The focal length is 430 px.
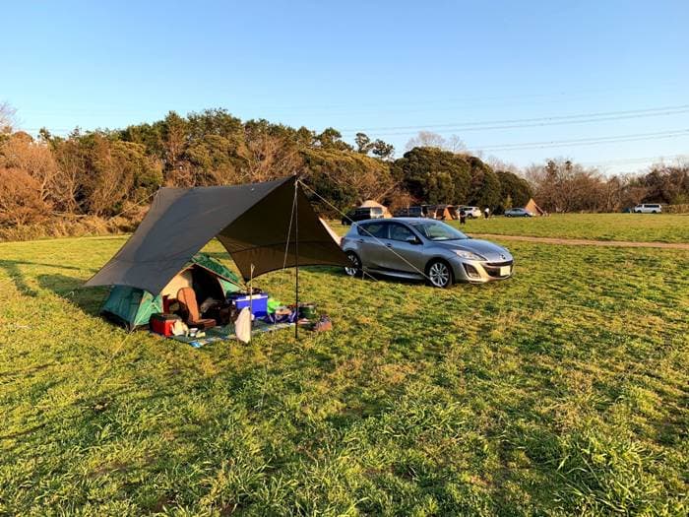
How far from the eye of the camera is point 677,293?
24.5ft

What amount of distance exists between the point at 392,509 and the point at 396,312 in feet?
14.8

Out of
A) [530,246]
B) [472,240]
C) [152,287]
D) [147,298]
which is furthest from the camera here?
[530,246]

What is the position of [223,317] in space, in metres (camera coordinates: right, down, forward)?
(-1.80, 0.88, 6.45)

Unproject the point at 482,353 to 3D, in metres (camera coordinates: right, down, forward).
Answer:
(1.55, 1.06, 4.86)

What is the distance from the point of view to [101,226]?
80.6 feet

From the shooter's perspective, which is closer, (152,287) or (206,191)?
(152,287)

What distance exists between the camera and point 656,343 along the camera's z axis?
16.4 ft

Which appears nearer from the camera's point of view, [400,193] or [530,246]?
[530,246]

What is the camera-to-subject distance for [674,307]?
656 cm

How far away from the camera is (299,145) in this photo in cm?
4406

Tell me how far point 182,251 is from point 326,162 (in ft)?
125

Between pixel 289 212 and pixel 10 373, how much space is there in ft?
12.0

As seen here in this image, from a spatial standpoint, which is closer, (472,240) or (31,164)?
(472,240)

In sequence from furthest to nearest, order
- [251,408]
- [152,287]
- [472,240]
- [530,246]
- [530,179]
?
[530,179], [530,246], [472,240], [152,287], [251,408]

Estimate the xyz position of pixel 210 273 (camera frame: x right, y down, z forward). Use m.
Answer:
(-2.17, 0.24, 6.96)

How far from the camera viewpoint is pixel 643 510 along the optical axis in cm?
235

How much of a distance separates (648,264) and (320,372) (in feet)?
33.1

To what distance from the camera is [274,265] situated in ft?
24.8

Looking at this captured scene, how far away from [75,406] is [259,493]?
227 cm

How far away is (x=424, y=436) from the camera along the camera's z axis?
3148 mm

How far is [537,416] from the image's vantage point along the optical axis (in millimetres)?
3412

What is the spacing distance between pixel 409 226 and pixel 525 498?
7.23 m
